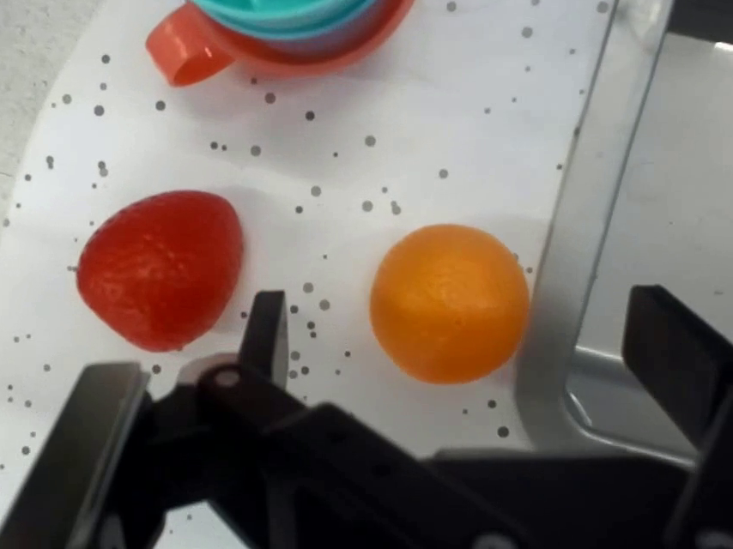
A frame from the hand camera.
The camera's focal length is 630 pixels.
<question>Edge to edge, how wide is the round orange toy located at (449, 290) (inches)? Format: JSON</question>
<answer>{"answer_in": 1.6}</answer>
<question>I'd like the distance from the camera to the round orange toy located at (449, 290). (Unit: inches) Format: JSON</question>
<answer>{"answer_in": 6.0}</answer>
